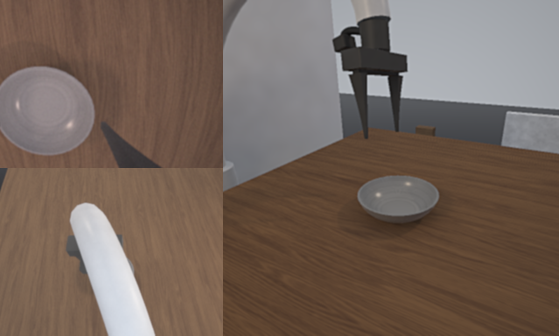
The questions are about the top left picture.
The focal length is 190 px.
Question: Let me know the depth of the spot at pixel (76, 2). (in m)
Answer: 0.245 metres

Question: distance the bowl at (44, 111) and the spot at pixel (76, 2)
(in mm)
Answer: 172 millimetres

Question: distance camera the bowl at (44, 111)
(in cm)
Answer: 28.9 centimetres

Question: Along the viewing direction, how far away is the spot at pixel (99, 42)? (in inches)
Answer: 10.7 inches

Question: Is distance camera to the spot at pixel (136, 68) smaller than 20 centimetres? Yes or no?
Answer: no

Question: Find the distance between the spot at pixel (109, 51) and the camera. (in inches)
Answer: 11.0 inches

